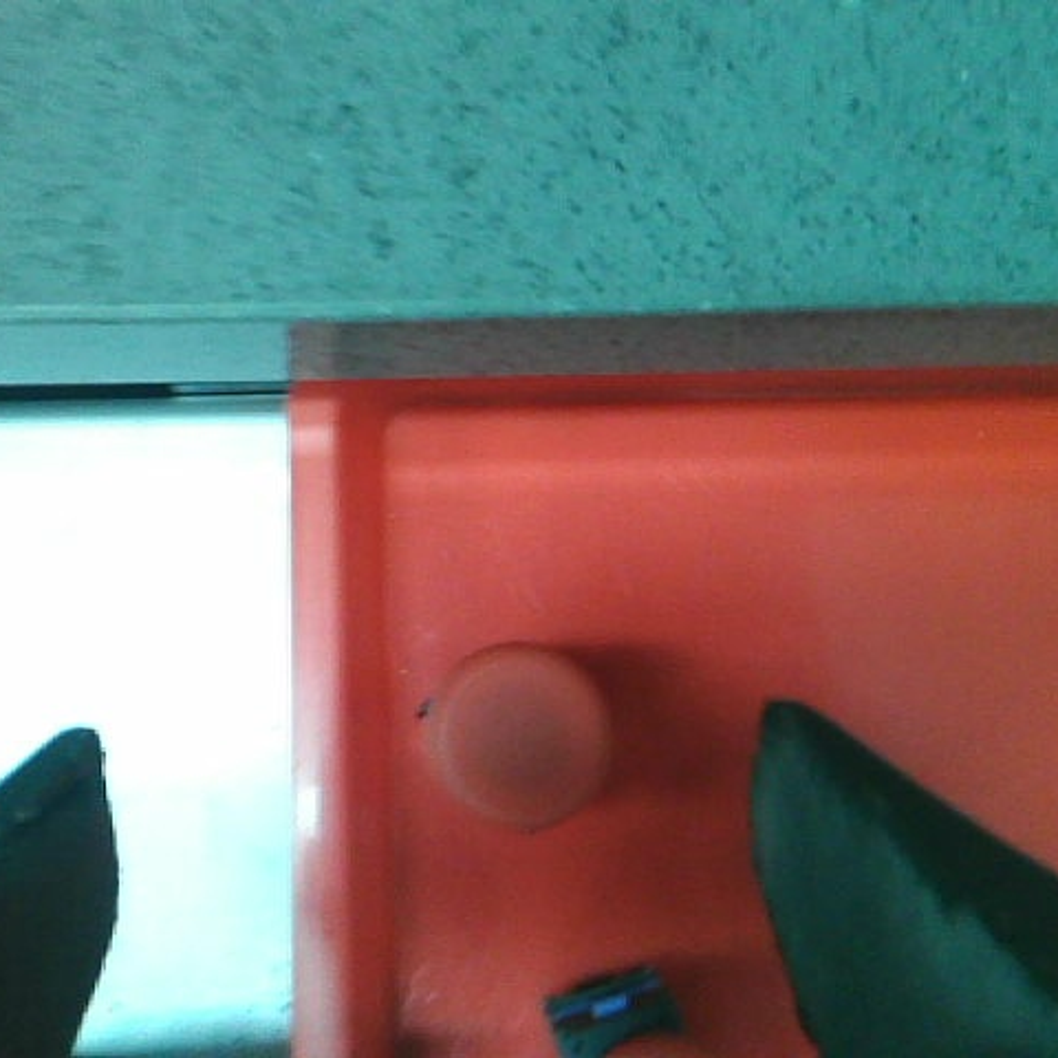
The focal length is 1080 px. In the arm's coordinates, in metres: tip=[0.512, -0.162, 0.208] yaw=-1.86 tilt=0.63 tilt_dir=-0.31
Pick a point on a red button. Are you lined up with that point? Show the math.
Red button: at (523, 735)
Going straight down, the gripper lands at: (438, 804)
Error right in the picture ≈ 0.016 m
Error up in the picture ≈ 0.013 m
Picture right, in the arm's axes = (cos(yaw), sin(yaw)) = (cos(-1.86), sin(-1.86)) = (-0.285, -0.958)
Picture up, in the arm's axes = (-sin(yaw), cos(yaw)) = (0.958, -0.285)
Move = error right × picture right + error up × picture up = 0.016 × (-0.285, -0.958) + 0.013 × (0.958, -0.285) = (0.008, -0.019) m
Target = tip + move = (0.512, -0.162) + (0.008, -0.019) = (0.520, -0.181) m
Length of the move = √(0.008² + (-0.019)²) = 0.021 m
Lined up (within 0.02 m)? 0.021 ≥ 0.02, so no
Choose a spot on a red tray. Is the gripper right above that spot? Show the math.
Red tray: at (336, 664)
Going straight down, the gripper lands at: (438, 804)
Error right in the picture ≈ -0.024 m
Error up in the picture ≈ 0.032 m
Picture right, in the arm's axes = (cos(yaw), sin(yaw)) = (cos(-1.86), sin(-1.86)) = (-0.285, -0.958)
Picture up, in the arm's axes = (-sin(yaw), cos(yaw)) = (0.958, -0.285)
Move = error right × picture right + error up × picture up = -0.024 × (-0.285, -0.958) + 0.032 × (0.958, -0.285) = (0.037, 0.014) m
Target = tip + move = (0.512, -0.162) + (0.037, 0.014) = (0.549, -0.148) m
Length of the move = √(0.037² + 0.014²) = 0.040 m
Lined up (within 0.02 m)? 0.040 ≥ 0.02, so no
